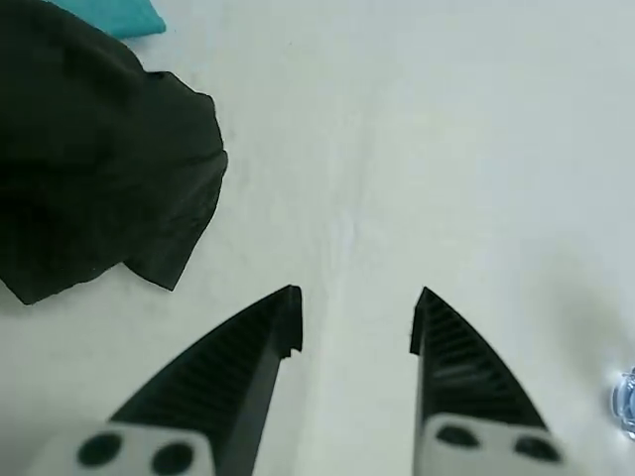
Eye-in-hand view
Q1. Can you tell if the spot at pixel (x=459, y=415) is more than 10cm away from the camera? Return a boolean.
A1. False

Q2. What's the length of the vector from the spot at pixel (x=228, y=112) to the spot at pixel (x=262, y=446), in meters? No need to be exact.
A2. 0.23

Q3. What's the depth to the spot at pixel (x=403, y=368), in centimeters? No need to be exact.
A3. 31

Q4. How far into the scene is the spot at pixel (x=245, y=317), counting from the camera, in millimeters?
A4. 118

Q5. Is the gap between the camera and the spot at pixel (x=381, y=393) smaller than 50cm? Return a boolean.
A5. True

